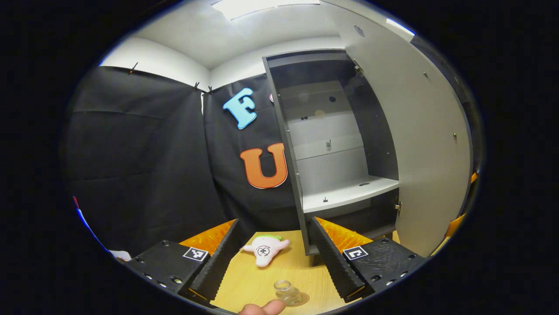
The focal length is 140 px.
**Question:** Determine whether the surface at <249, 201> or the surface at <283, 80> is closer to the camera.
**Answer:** the surface at <283, 80>

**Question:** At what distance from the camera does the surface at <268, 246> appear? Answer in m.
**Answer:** about 0.517 metres

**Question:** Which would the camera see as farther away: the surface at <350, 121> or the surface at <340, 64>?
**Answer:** the surface at <350, 121>

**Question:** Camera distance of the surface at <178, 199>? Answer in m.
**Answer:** about 0.651 metres

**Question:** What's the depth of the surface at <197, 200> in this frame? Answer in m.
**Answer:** about 0.760 metres

